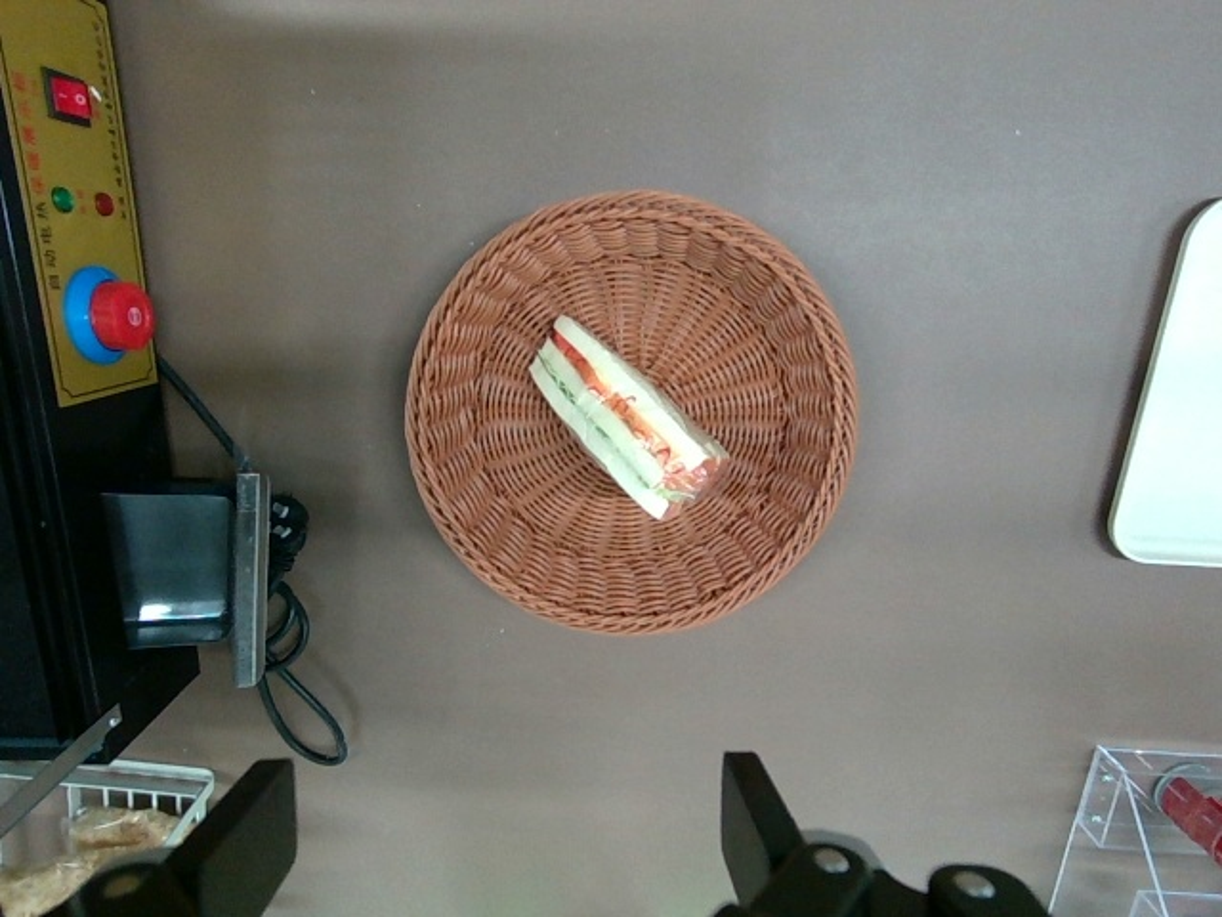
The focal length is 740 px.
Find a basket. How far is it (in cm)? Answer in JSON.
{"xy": [764, 308], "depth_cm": 49.1}
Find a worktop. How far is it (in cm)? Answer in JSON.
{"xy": [575, 98], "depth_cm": 48.0}
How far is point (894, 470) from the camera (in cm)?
55.0
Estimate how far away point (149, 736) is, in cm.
60.7
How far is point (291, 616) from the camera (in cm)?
56.6
